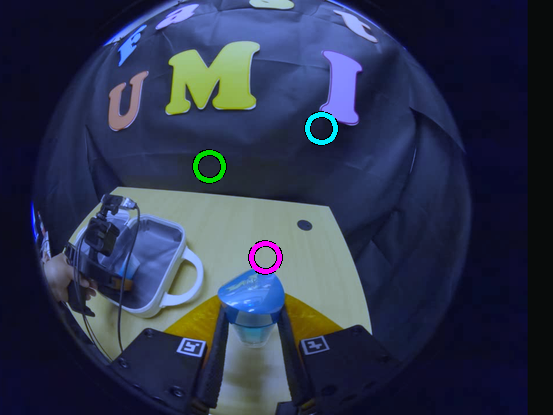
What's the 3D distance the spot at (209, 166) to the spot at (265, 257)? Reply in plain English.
Approximately 0.427 m.
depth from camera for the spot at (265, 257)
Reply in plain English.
The spot at (265, 257) sits about 0.462 m away.
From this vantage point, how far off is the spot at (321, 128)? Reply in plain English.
About 0.545 m from the camera.
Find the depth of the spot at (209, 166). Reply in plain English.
Its depth is about 0.630 m.
